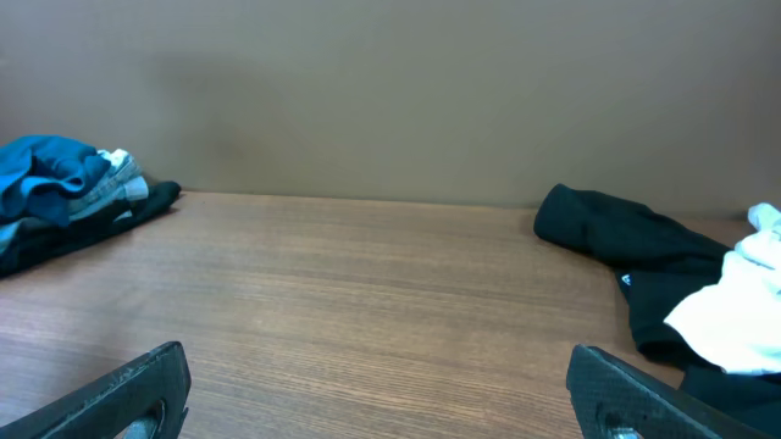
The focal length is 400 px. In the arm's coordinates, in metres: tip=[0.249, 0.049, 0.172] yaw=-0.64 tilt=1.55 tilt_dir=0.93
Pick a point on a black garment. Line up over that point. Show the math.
Black garment: pixel (608, 227)
Going straight down, the gripper lands: below the image
Error right in the image ≈ 0.242 m
Error up in the image ≈ 0.323 m
Image right, in the arm's axes = (cos(yaw), sin(yaw)) = (cos(-0.64), sin(-0.64)) = (0.802, -0.597)
Image up, in the arm's axes = (-sin(yaw), cos(yaw)) = (0.597, 0.802)
Move = error right × image right + error up × image up = 0.242 × (0.802, -0.597) + 0.323 × (0.597, 0.802) = (0.387, 0.115) m
New position = tip + move = (0.249, 0.049) + (0.387, 0.115) = (0.636, 0.164) m
Length of the move = √(0.387² + 0.115²) = 0.404 m
Lined up to begin with (within 0.02 m)? 0.404 ≥ 0.02, so no
